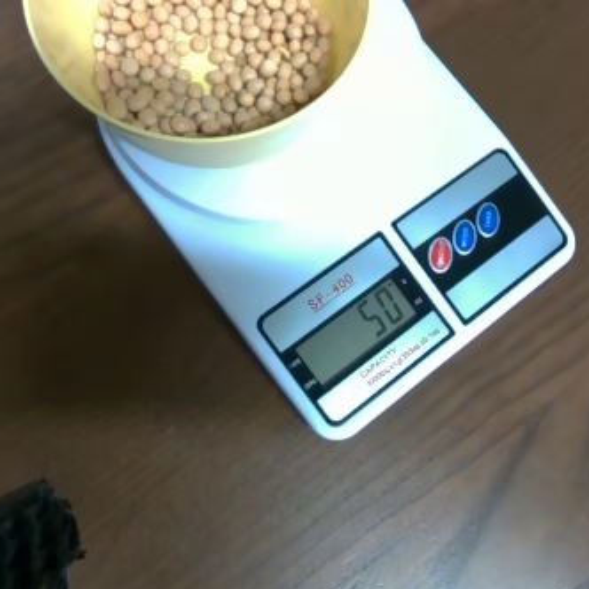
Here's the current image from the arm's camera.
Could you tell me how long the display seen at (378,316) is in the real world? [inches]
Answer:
2.0
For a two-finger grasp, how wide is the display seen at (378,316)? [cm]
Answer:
1.9
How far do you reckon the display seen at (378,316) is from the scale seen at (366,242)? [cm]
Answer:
3.2
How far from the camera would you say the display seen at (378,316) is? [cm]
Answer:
24.5
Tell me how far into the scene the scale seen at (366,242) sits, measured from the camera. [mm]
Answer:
247
